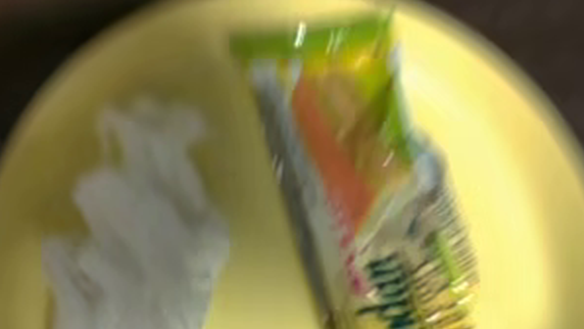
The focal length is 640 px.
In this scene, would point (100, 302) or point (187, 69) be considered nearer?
point (100, 302)

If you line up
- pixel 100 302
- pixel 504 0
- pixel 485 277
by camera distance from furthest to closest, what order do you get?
pixel 504 0 → pixel 485 277 → pixel 100 302

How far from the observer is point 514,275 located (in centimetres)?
20.8

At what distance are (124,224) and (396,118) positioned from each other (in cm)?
8.9

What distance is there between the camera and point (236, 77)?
0.203 meters

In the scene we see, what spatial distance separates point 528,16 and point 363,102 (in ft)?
0.286

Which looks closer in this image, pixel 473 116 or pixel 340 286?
pixel 340 286

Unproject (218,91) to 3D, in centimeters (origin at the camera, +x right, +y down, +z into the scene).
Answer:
(-2.4, -2.3, 20.2)

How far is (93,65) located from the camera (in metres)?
0.183

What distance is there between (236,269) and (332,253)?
31 millimetres

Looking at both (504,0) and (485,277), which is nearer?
(485,277)

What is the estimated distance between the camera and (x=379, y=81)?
204 mm

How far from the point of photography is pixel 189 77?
0.199 metres

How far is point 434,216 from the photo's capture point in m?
0.196

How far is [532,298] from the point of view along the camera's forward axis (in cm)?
20.6

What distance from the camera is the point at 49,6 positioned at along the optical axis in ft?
0.684

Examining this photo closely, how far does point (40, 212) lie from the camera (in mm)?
173

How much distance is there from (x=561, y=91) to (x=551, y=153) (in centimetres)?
4.5

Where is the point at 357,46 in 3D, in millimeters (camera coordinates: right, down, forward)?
(20, -36, 205)

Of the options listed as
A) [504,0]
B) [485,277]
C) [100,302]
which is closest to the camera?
[100,302]

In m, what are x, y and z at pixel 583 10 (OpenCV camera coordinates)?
(0.108, -0.057, 0.254)

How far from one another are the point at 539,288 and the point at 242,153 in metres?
0.104

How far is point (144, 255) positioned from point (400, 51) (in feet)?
0.339
